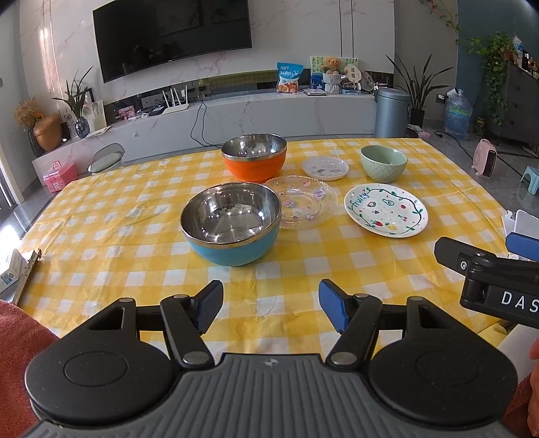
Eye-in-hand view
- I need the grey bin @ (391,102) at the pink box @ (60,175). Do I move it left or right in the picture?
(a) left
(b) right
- (a)
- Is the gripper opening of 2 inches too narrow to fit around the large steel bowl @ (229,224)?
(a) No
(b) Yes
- (b)
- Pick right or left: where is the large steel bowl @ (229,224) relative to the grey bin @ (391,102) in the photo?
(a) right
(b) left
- (b)
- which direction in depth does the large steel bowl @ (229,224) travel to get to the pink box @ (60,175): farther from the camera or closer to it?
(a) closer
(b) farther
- (b)
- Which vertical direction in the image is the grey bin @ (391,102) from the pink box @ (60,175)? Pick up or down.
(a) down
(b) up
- (b)
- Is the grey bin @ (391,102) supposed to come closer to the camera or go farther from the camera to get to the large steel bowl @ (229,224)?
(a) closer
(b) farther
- (a)
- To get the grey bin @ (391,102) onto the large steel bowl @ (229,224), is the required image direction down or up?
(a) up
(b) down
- (b)
